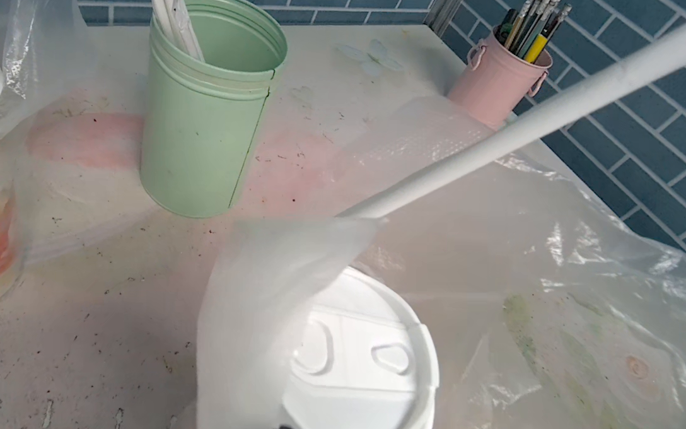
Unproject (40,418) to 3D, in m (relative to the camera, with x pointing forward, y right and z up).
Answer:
(0.253, -0.197, -0.125)

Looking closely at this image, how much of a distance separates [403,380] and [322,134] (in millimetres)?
402

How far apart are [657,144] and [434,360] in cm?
70.5

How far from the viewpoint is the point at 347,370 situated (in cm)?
15.3

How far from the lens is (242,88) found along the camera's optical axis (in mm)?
303

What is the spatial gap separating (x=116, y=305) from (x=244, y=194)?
0.160m

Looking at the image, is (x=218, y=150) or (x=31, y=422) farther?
(x=218, y=150)

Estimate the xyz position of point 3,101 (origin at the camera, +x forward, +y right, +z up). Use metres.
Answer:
(0.179, -0.165, 0.051)

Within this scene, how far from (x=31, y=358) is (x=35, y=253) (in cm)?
7.9

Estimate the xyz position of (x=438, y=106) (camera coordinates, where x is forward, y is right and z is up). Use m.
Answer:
(0.684, 0.141, 0.157)

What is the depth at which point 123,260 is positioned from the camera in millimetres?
332

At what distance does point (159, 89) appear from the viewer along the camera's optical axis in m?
0.304

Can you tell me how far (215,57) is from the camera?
345mm

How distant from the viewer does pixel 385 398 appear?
6.11 inches

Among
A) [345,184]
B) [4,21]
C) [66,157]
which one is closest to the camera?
[4,21]

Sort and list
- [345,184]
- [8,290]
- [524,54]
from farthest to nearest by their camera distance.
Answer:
[524,54] > [345,184] > [8,290]

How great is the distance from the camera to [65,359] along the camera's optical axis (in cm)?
27.6

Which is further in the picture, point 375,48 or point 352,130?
point 375,48

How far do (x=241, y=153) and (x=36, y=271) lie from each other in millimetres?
185

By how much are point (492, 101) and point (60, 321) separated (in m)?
0.611

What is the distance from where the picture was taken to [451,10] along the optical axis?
886mm

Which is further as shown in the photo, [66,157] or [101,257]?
[66,157]

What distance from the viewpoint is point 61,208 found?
1.087ft
